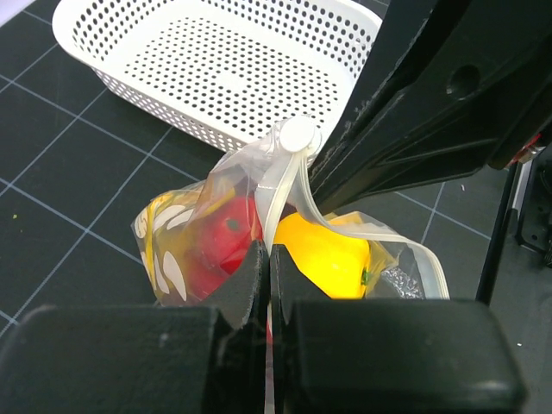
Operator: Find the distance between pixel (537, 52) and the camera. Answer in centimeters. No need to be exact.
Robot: 9 cm
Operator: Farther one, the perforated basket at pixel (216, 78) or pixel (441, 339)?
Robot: the perforated basket at pixel (216, 78)
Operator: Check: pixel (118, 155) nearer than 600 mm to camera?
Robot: yes
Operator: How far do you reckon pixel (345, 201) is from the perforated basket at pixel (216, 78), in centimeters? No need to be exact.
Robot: 36 cm
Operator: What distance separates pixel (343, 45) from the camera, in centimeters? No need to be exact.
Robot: 44 cm
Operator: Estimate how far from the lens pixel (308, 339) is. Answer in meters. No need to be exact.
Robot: 0.03 m
